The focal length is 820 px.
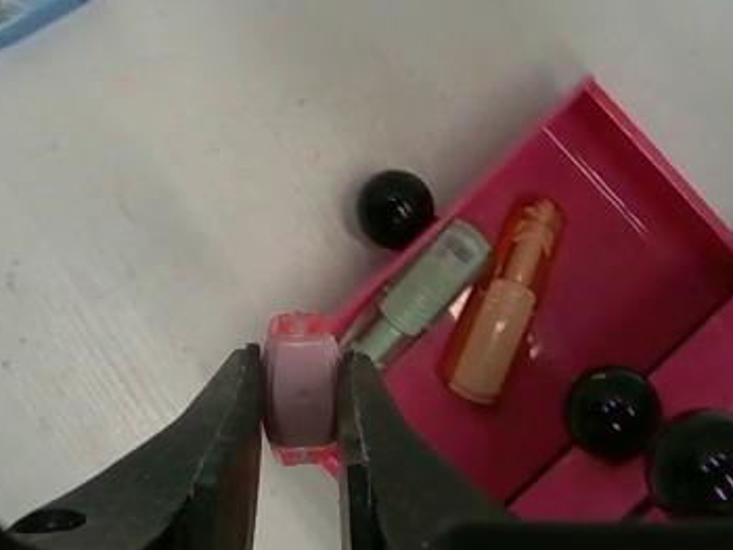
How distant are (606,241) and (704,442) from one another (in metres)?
0.153

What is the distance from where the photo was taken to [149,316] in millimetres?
330

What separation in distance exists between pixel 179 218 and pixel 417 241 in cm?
10.1

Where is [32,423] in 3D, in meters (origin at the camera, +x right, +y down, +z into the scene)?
(-0.136, 0.061, 0.328)

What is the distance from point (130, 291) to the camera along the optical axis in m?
0.329

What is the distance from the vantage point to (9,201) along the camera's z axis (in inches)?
12.56

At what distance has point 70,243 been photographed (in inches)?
12.74

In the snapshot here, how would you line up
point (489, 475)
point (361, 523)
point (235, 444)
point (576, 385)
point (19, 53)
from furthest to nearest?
point (489, 475), point (19, 53), point (576, 385), point (235, 444), point (361, 523)

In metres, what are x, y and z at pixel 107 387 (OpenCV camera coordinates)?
(-0.106, 0.046, 0.331)

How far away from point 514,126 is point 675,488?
0.183m

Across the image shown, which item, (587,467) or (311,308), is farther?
(311,308)

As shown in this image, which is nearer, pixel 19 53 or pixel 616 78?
pixel 19 53

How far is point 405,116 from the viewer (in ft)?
1.103

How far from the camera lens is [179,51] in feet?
1.058

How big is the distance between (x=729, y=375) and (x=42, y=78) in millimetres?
269

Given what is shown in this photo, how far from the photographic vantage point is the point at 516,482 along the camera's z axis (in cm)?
34.2

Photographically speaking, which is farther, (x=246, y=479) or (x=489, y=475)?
(x=489, y=475)

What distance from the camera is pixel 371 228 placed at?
1.017 feet

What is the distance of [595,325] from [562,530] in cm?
32.0

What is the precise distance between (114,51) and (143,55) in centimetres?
1.1

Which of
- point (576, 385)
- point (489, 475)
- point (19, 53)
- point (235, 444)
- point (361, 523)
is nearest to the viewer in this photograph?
point (361, 523)

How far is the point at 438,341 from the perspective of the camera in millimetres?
336

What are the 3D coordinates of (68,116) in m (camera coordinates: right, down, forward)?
(-0.118, -0.063, 0.319)
